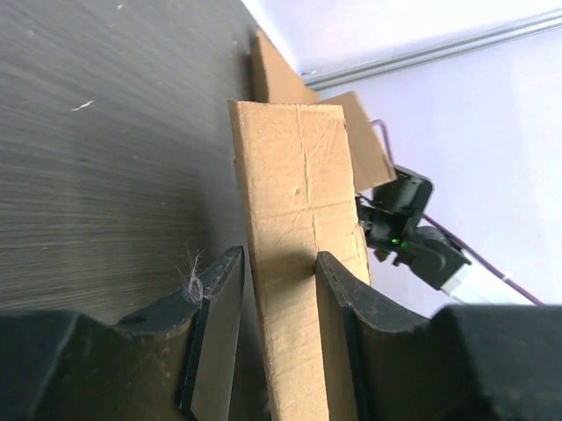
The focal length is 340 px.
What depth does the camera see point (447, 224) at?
I'd say 83.2 centimetres.

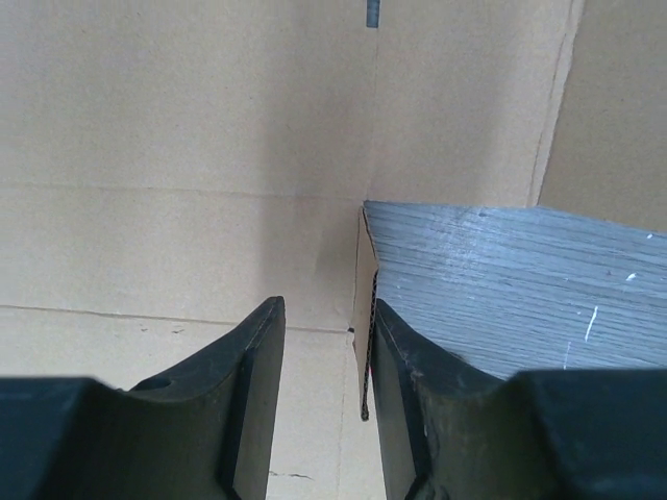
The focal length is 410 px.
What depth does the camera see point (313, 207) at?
I'd say 16.3 centimetres.

